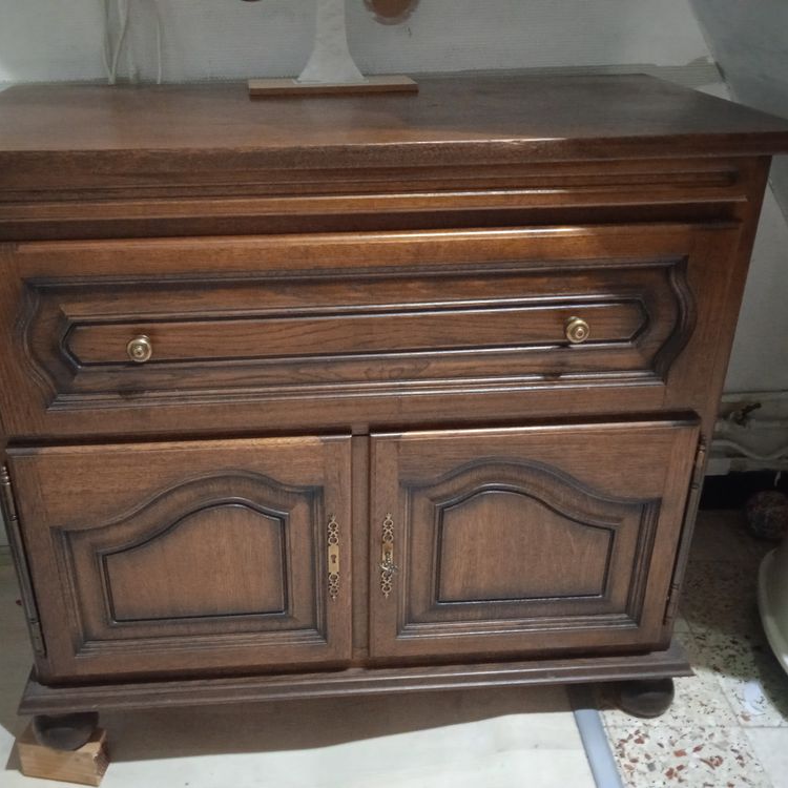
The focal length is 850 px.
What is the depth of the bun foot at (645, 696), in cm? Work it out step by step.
Edge pixels: (617, 698), (674, 698)
Real size ≈ 8.9 cm
Size in the image = 674 - 617 = 57 px
Depth = focal length × real size / size in the image = 850 × 8.9 / 57 = 132.7 cm
